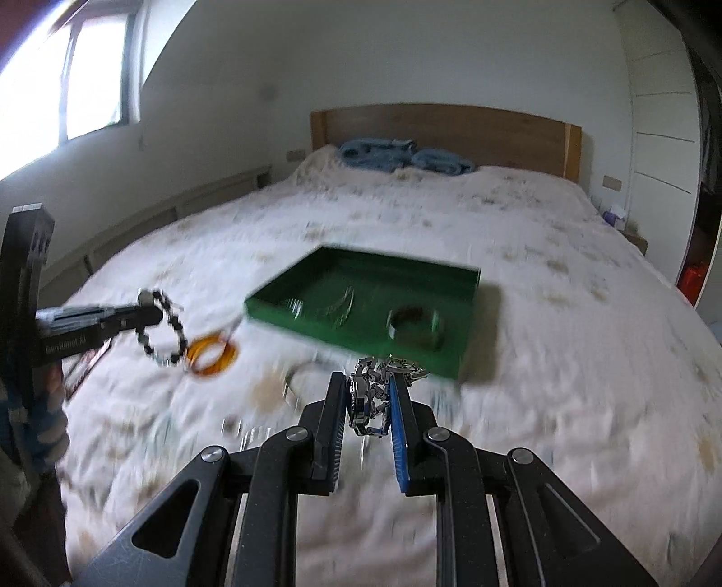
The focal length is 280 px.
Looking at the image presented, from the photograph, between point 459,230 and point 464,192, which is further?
point 464,192

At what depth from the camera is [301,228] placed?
28.37 inches

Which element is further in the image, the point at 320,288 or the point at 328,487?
the point at 320,288

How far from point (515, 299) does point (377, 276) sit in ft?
0.772

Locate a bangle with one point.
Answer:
[415,330]

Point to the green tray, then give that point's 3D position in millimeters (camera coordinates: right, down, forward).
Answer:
(343, 337), at (-27, 34, 316)

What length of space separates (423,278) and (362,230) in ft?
0.910

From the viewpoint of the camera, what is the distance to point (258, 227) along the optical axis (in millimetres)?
777

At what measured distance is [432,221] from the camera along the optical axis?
73.3cm

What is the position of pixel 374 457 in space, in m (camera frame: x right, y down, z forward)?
(0.006, 0.129, 0.216)

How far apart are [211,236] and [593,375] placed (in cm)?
97.4

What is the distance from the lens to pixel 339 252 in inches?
20.55

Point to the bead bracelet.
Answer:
(168, 334)

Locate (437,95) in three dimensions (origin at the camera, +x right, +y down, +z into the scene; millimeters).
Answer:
(453, -1362, 1373)

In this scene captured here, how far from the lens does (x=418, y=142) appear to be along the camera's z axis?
1.545 metres

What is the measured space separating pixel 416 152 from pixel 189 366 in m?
1.479

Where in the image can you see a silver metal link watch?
(363, 400)

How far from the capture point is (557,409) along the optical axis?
0.752 ft

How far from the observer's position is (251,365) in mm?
311

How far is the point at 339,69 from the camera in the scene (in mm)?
1437

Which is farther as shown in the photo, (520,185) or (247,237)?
(520,185)
